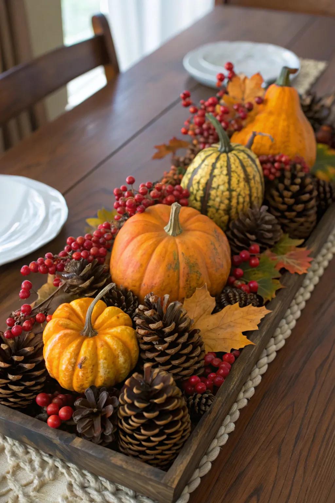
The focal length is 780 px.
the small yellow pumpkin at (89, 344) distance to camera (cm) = 82
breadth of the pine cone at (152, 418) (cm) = 7
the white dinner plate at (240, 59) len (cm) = 24
